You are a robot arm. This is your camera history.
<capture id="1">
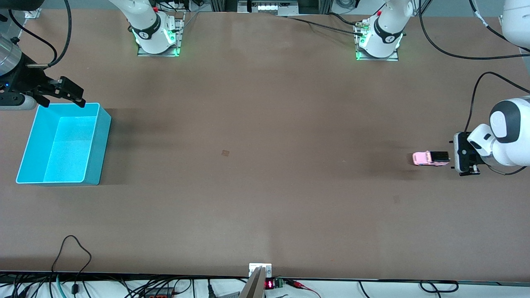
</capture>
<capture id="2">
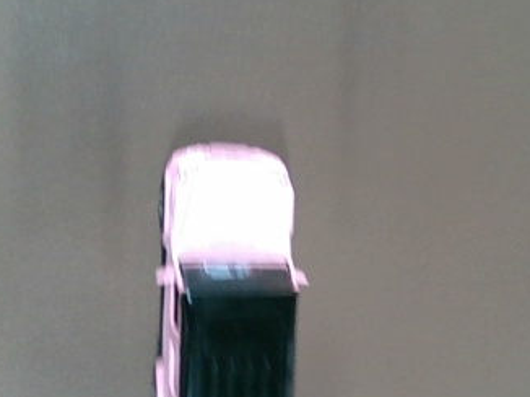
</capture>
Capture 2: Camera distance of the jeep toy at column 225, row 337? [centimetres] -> 20.3 cm
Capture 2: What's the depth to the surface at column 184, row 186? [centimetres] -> 23.3 cm
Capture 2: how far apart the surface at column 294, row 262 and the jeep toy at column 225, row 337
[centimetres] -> 7.6 cm
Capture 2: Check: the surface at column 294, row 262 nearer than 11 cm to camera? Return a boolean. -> false
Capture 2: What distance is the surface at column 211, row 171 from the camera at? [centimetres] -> 23.3 cm
